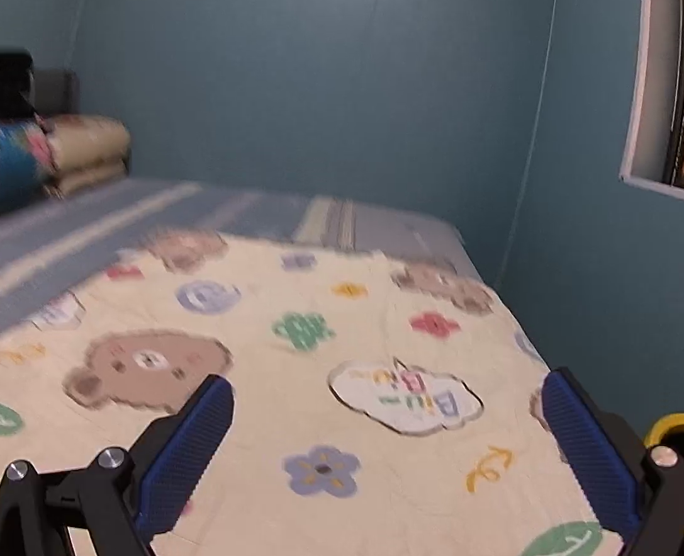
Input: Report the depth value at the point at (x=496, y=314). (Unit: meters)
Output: Approximately 0.723m.
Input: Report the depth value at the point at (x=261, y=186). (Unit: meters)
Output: Approximately 1.870m.
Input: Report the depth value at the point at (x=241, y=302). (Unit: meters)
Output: Approximately 0.663m.
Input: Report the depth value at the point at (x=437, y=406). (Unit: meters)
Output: Approximately 0.463m.
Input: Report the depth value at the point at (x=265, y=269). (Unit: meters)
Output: Approximately 0.789m.
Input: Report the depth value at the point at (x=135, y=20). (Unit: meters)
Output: Approximately 1.597m.
